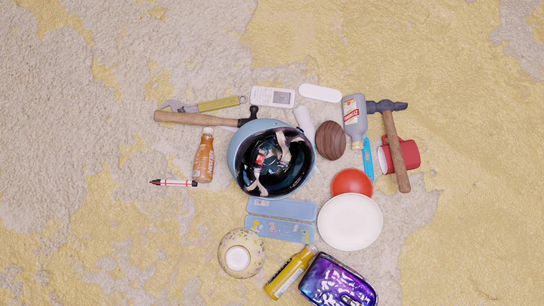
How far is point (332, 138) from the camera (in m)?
1.14
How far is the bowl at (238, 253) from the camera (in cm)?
110.6
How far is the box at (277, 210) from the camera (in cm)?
112.2
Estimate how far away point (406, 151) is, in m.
1.10
